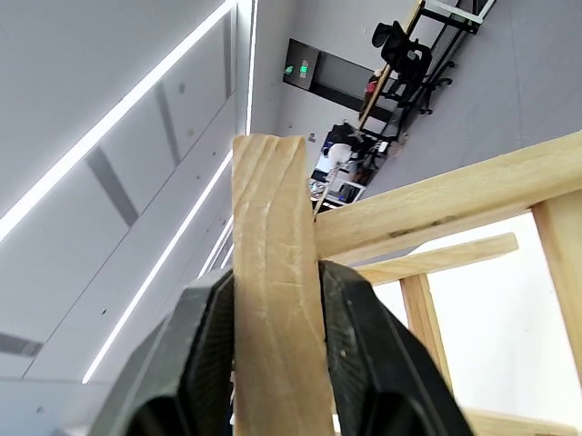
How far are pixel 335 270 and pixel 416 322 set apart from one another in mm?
166

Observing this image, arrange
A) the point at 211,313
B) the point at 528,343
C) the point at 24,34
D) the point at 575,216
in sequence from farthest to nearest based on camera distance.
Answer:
1. the point at 24,34
2. the point at 528,343
3. the point at 575,216
4. the point at 211,313

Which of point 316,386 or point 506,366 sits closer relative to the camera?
point 316,386

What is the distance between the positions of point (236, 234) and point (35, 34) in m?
2.127

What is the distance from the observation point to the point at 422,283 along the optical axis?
0.217m

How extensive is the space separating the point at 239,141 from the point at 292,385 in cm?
8.6

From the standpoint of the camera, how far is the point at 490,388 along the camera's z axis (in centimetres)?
32.5

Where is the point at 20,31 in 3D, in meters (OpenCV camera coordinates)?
(-1.330, -1.062, 1.326)

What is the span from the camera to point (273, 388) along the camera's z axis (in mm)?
79

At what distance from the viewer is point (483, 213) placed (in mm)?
100

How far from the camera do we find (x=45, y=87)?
5.100ft

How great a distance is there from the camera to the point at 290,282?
0.086 metres

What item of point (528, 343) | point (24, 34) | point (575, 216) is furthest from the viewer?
point (24, 34)

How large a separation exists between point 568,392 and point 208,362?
34.3 cm

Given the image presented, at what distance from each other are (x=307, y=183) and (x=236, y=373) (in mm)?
66

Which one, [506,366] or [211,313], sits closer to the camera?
[211,313]

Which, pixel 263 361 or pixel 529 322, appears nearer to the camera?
pixel 263 361

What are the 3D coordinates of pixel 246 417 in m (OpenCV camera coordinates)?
(-0.011, 0.049, 0.078)

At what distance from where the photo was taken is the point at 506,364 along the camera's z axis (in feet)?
1.036

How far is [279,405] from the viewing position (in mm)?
78

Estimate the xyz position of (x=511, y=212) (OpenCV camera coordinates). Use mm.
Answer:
(87, -12, 106)

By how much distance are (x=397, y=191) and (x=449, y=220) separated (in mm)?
21

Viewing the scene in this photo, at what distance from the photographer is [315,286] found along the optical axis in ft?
0.280
